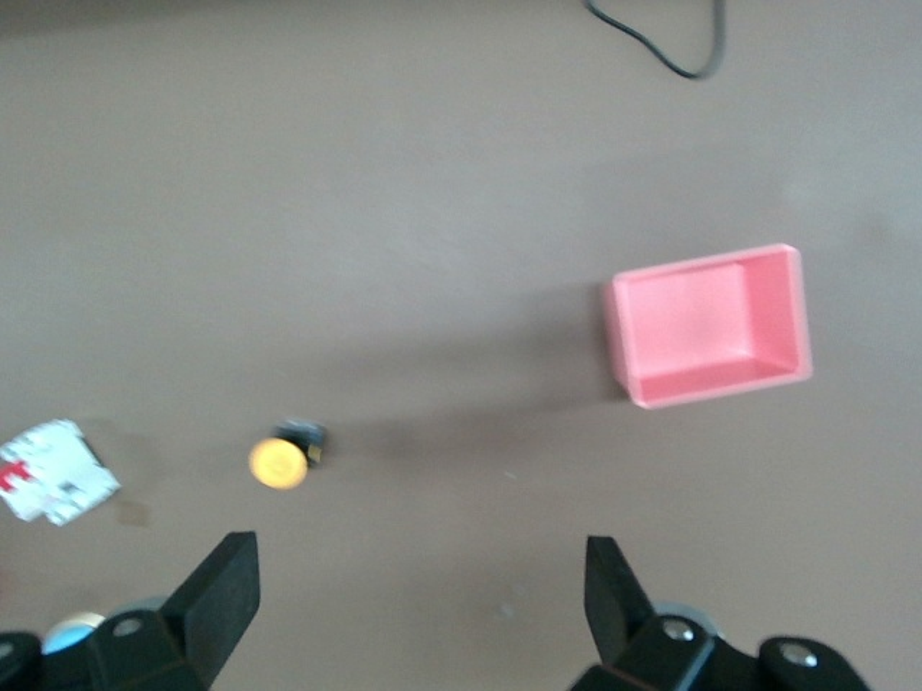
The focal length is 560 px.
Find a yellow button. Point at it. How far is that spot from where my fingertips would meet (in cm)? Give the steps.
Where the fingertips would meet: at (427, 550), depth ≈ 16.4 cm
Yellow button: at (277, 461), depth ≈ 43.9 cm
Forward = object depth − fingertip depth = 43.9 − 16.4 = 27.5 cm
Right of the fingertips ≈ -13.7 cm
Down from the fingertips ≈ 3.0 cm
Distance = √(forward² + right² + down²) = √(27.5² + (-13.7)² + 3.0²) = 30.9 cm
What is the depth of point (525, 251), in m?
0.505
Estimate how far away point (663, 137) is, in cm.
49.9
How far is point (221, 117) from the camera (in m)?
0.486
